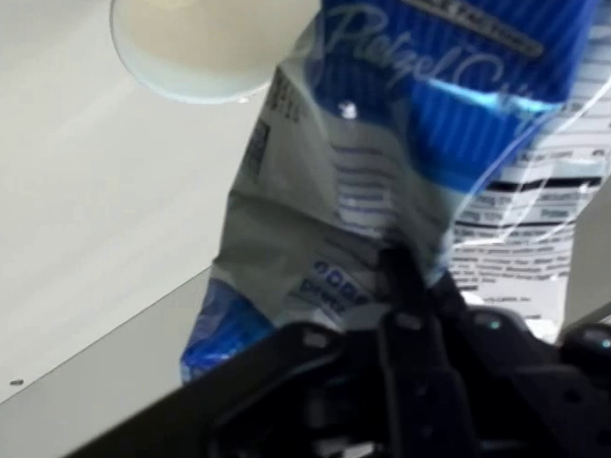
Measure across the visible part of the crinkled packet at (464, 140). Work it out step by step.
Real size ≈ 7.2 cm
Endpoints: (276, 74), (597, 188)
Apparent size = sqrt((597 - 276)^2 + (188 - 74)^2) = 341 px
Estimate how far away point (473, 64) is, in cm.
11.9
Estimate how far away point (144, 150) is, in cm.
45.9
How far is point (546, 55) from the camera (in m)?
0.115
